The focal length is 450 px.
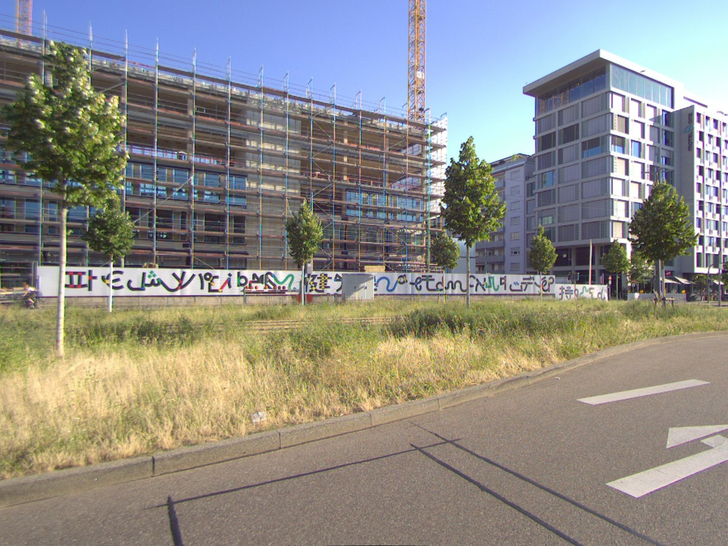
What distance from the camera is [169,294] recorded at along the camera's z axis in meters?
35.6

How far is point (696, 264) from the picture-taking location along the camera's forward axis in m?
73.1

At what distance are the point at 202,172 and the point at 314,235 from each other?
2274cm

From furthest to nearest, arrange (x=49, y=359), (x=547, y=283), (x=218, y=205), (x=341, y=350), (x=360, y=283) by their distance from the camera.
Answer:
(x=547, y=283), (x=218, y=205), (x=360, y=283), (x=49, y=359), (x=341, y=350)

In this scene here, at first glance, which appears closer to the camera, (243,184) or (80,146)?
(80,146)

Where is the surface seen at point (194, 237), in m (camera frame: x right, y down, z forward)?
(-15.97, -3.19, 42.89)

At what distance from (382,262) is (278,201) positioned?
12.5 m

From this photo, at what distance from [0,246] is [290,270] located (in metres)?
22.4

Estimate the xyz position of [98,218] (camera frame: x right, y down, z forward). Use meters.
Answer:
(-12.46, -2.45, 21.59)

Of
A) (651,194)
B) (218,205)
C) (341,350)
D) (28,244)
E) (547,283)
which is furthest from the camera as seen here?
(547,283)

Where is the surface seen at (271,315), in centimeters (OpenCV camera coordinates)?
(-410, 181, 2011)

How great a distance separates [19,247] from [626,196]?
74959 millimetres

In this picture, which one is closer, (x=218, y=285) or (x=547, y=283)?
(x=218, y=285)

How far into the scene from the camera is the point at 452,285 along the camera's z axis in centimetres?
4595

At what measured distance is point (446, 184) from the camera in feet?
42.0

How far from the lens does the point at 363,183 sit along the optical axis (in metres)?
49.9

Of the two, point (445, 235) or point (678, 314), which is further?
point (445, 235)

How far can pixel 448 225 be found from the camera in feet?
40.6

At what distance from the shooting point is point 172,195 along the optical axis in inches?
1661

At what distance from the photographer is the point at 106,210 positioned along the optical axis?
2192cm

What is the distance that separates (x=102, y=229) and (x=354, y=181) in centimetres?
3051

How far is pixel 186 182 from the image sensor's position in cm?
4114

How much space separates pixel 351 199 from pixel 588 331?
39.0 metres
